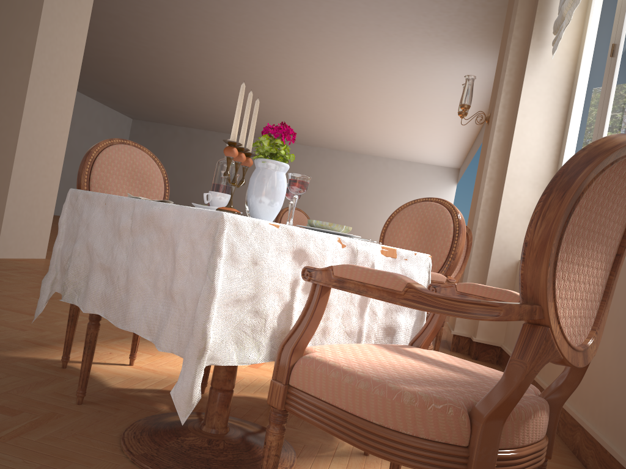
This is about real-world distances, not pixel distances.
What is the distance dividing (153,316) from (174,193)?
1970cm

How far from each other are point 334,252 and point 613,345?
1.32m

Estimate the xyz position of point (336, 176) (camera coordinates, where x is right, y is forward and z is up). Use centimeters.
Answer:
(83, 1911, 227)

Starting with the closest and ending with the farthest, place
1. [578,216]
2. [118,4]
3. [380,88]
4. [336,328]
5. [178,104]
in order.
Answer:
1. [578,216]
2. [336,328]
3. [118,4]
4. [380,88]
5. [178,104]

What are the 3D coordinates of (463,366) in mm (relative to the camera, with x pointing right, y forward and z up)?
(350, 1258, -290)

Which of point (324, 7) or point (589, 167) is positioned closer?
point (589, 167)

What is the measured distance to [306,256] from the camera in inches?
48.2

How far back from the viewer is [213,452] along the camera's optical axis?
1468 millimetres

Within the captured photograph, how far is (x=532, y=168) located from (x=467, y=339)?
4.61 ft

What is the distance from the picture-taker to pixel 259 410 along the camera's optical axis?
2009 millimetres

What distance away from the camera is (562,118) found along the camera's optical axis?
403cm

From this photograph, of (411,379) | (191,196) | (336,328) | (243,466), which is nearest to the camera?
(411,379)

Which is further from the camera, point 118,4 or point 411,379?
point 118,4

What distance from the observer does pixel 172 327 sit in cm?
112

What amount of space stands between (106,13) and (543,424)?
10.6 meters

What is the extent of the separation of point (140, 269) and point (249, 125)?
16.9 metres

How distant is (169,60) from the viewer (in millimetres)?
11906

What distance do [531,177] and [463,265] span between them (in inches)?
44.6

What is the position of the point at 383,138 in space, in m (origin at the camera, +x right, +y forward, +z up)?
(2.07, 15.85, 2.99)

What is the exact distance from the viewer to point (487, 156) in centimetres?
431

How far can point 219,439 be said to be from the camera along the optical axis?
1.53 metres

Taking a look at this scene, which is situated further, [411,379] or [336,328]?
[336,328]

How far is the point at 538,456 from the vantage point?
3.30ft
